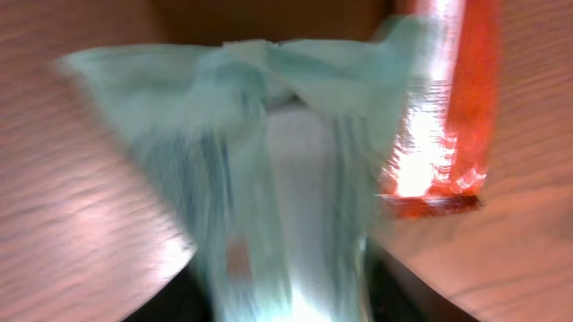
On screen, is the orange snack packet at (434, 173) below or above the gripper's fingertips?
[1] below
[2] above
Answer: 2
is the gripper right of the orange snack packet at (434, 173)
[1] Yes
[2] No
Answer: 2
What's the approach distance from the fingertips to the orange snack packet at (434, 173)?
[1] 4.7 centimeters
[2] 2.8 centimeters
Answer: 1
